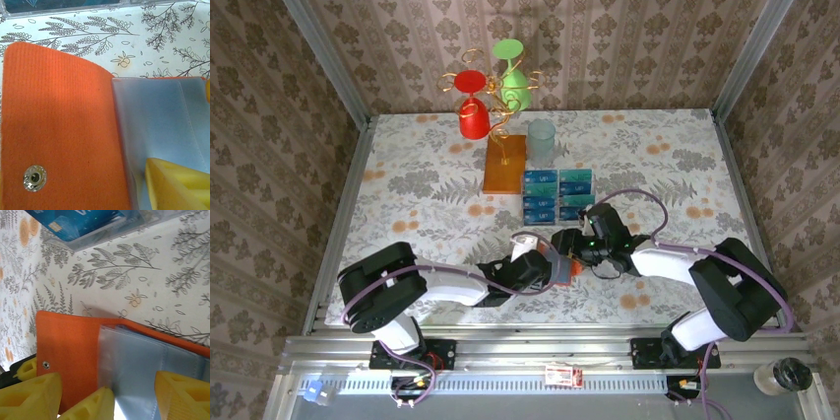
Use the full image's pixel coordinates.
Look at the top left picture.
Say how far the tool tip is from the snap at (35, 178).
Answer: roughly 0.043 metres
